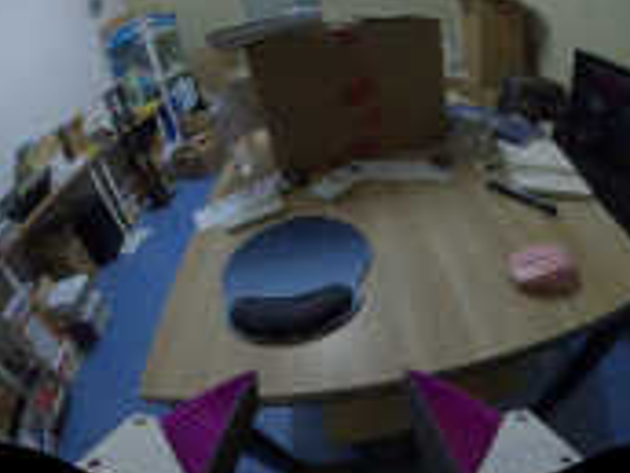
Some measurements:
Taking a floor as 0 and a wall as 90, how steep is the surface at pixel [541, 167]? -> about 1°
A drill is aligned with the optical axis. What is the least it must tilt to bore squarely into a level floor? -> about 53°
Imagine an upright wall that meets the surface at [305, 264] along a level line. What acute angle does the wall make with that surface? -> about 89°
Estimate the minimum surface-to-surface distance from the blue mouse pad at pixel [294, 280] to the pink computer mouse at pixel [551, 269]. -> about 194 millimetres
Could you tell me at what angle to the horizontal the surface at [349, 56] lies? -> about 88°
